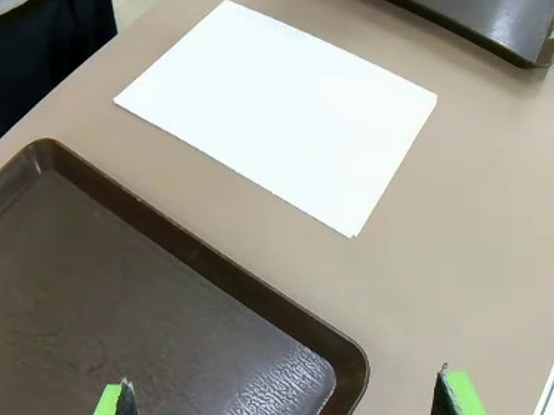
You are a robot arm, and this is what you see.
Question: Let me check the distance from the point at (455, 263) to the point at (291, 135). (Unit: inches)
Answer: The distance is about 8.3 inches.

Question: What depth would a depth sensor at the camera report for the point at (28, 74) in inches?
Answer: Roughly 28.3 inches from the viewpoint.

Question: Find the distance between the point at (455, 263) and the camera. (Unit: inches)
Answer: Close to 19.3 inches.

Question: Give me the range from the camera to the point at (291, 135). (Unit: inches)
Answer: Estimated at 21.7 inches.

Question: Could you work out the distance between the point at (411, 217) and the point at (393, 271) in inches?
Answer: Best guess: 2.5 inches.

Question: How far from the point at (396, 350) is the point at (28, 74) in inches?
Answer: I get 24.9 inches.

